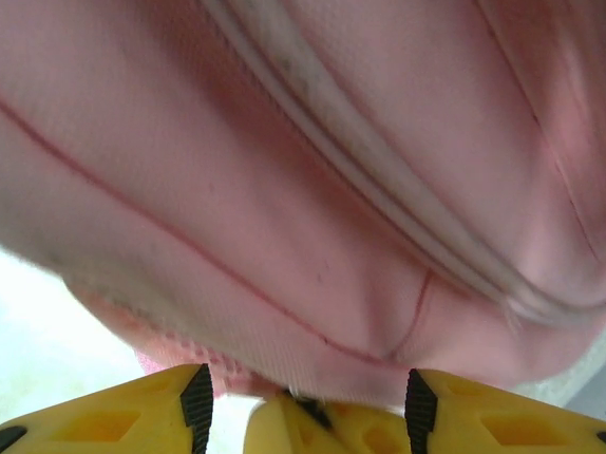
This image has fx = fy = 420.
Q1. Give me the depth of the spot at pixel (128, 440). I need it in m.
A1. 0.061

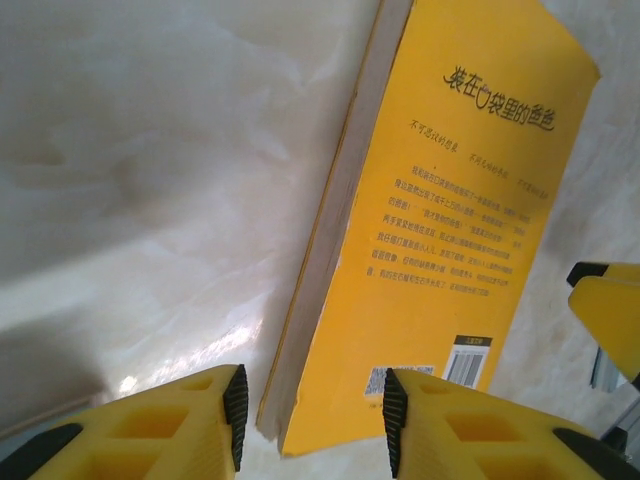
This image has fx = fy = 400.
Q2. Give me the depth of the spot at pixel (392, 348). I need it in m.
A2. 0.174

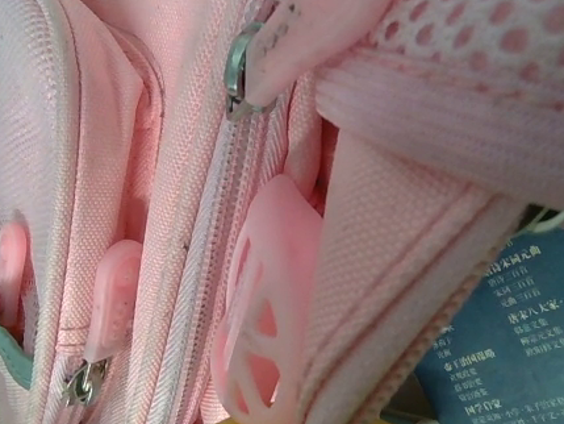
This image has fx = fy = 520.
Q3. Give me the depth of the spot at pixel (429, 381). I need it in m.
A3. 0.154

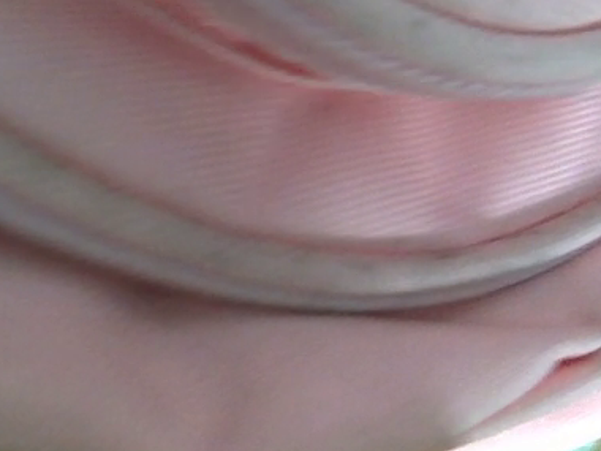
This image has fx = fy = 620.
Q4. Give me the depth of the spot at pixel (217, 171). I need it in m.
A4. 0.075

